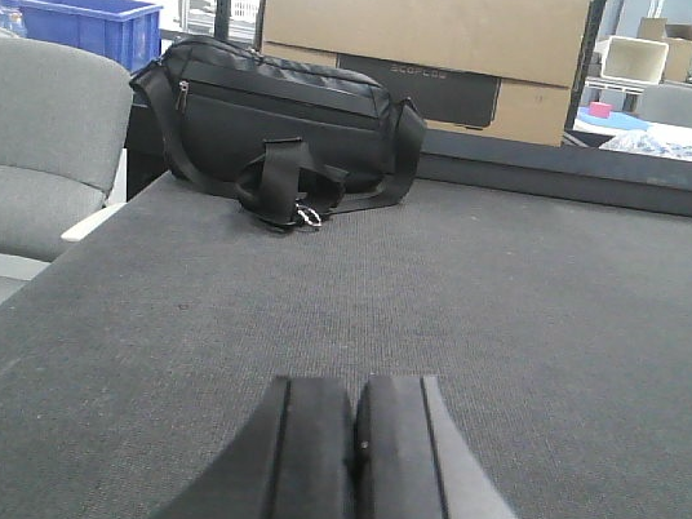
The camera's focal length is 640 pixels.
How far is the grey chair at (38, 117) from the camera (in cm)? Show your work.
Physical size ≈ 39.7 cm
Edge pixels: (38, 41), (38, 258)
Apparent size = 258 - 41 = 217 px
Depth = focal length · physical size / apparent size = 640 · 39.7 / 217 = 117.1 cm
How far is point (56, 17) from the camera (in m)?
1.41
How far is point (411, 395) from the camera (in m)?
0.10
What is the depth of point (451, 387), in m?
0.42
